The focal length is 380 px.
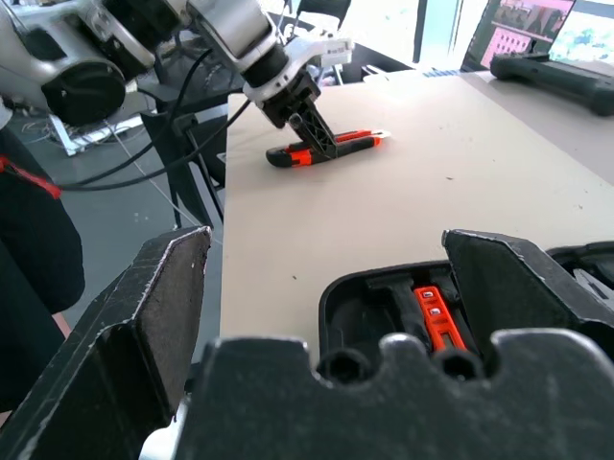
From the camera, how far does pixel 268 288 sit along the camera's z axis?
293 millimetres

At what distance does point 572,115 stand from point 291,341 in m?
0.60

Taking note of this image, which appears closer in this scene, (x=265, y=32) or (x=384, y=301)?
(x=384, y=301)

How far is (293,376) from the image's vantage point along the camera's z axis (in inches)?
1.88

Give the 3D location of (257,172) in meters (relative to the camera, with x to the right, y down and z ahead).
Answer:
(-0.051, -0.063, 0.429)

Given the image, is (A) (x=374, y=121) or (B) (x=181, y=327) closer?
(B) (x=181, y=327)

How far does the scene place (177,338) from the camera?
0.239 feet

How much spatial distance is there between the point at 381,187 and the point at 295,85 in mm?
132

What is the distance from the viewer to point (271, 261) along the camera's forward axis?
316 mm

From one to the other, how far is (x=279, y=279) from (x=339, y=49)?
0.23m

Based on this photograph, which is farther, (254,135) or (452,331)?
(254,135)

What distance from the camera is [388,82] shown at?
642 millimetres

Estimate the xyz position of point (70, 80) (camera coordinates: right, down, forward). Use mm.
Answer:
(-178, -112, 288)

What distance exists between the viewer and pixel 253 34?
13.31 inches

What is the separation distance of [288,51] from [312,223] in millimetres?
172

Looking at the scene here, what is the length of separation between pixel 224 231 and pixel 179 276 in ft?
0.91

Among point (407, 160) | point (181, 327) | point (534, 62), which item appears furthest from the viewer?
point (534, 62)

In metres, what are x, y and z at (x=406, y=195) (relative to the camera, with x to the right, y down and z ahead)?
(0.102, -0.033, 0.378)

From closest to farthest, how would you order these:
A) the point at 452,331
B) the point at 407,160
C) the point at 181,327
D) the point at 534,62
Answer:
1. the point at 181,327
2. the point at 452,331
3. the point at 407,160
4. the point at 534,62

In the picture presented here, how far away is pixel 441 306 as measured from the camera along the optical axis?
23.9 centimetres

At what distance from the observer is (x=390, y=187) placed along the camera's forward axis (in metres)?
0.39

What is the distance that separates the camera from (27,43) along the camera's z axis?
27.4cm

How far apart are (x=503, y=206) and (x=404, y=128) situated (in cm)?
18.7
